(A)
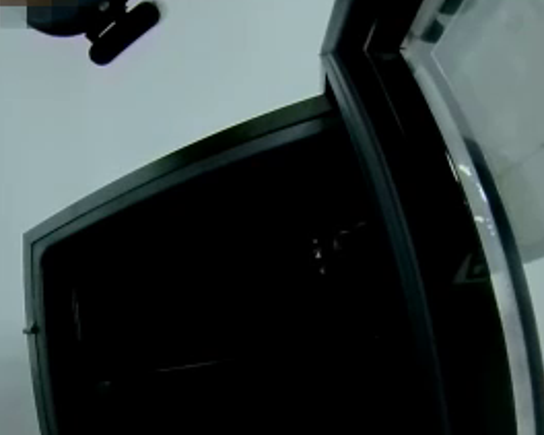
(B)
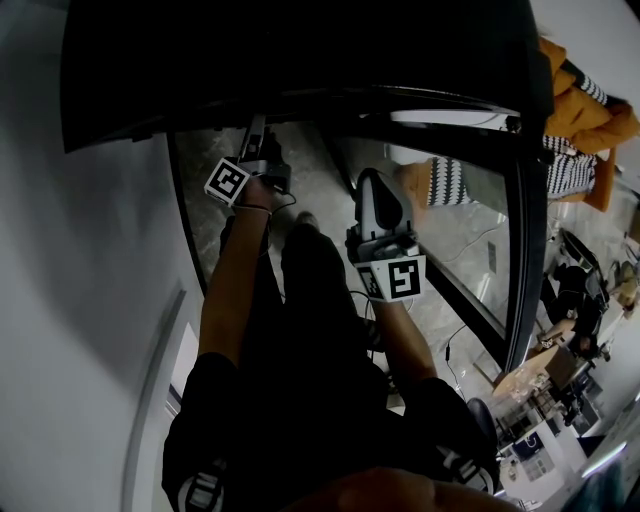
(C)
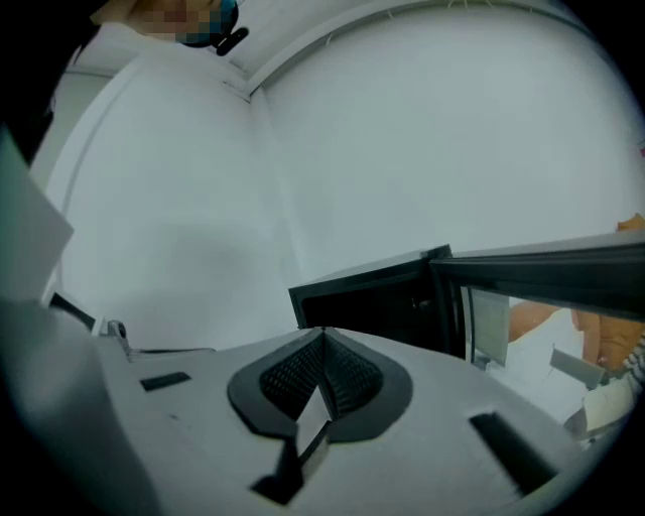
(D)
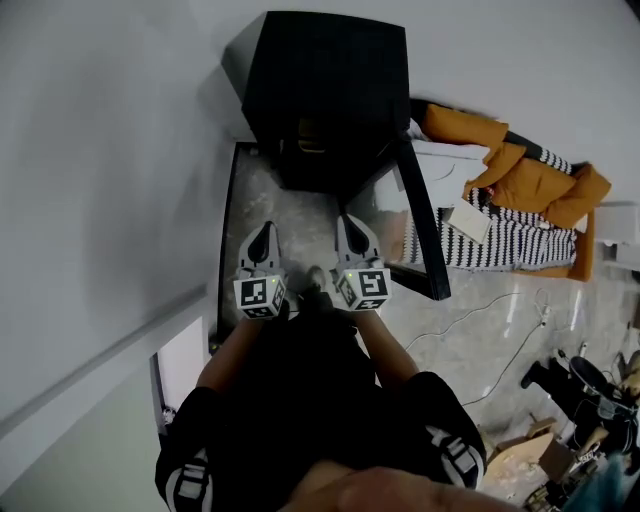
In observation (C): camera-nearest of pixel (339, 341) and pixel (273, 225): pixel (339, 341)
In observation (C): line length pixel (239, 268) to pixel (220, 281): 4 inches
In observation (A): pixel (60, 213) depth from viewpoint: 11 inches
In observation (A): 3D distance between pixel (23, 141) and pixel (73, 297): 27 inches
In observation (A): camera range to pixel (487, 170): 5 inches
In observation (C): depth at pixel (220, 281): 23 inches
